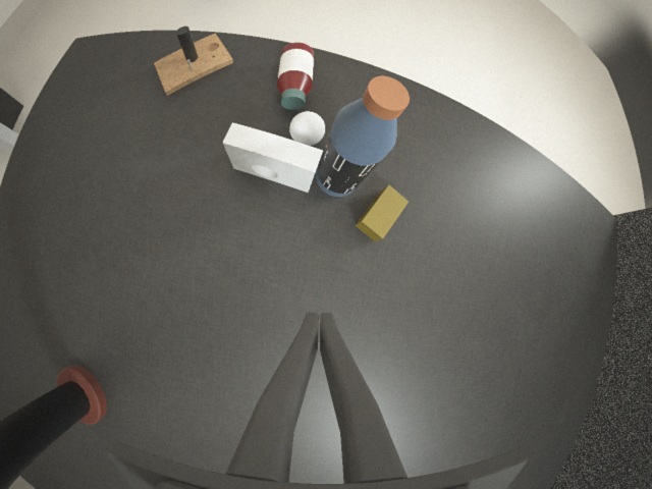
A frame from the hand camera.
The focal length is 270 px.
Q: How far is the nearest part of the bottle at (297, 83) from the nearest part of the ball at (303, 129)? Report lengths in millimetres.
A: 15mm
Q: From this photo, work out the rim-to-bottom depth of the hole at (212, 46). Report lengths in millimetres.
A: 7mm
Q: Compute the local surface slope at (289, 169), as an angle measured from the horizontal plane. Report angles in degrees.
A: 90 deg
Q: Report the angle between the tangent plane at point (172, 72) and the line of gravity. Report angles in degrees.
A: 90 deg
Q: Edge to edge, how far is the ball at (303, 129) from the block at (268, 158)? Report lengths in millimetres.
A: 25mm
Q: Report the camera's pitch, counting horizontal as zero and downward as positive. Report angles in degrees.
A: 79 deg
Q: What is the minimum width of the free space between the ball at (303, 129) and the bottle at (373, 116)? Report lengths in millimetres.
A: 17mm
